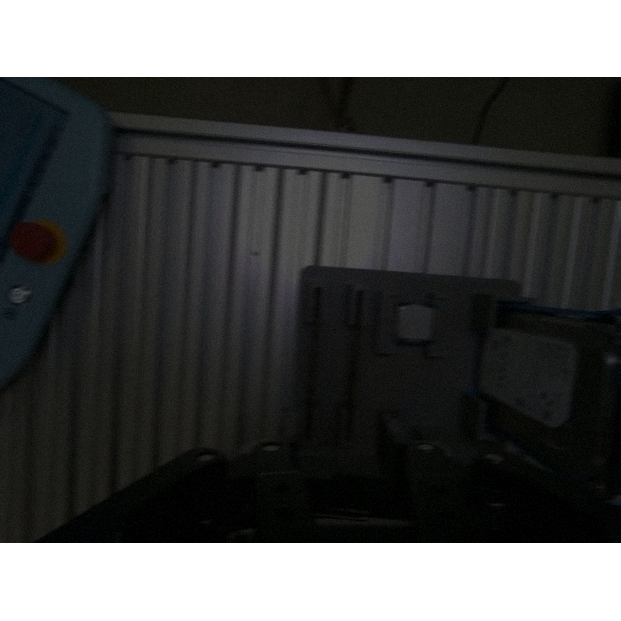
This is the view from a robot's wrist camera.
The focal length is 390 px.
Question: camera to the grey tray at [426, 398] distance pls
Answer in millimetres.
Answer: ~360 mm

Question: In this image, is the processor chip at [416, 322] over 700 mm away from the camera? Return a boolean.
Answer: false

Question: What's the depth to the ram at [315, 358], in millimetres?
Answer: ~354 mm

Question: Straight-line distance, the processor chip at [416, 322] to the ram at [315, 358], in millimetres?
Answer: ~97 mm

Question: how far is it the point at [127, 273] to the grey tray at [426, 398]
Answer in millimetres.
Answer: ~303 mm

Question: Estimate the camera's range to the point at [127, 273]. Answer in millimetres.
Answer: ~352 mm

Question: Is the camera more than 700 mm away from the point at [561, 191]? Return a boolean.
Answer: false

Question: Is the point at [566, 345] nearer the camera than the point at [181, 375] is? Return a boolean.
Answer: true

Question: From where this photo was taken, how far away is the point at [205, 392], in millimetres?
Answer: ~363 mm

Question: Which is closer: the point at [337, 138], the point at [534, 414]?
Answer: the point at [534, 414]

